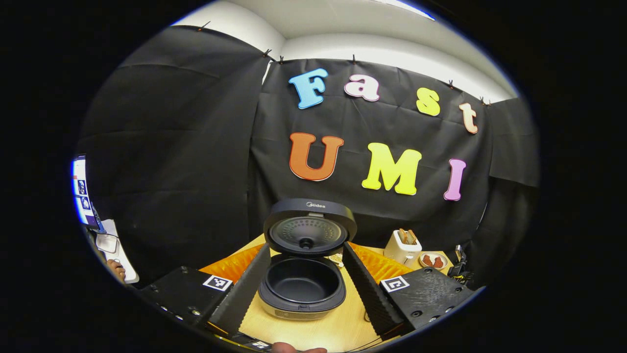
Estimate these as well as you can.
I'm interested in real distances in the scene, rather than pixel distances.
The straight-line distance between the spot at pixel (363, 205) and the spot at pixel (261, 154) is 718 millimetres.
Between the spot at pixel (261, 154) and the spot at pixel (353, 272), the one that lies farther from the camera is the spot at pixel (261, 154).
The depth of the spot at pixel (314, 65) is 851 millimetres.
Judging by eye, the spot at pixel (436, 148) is 729 millimetres from the camera.
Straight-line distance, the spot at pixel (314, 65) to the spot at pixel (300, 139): 667 millimetres.
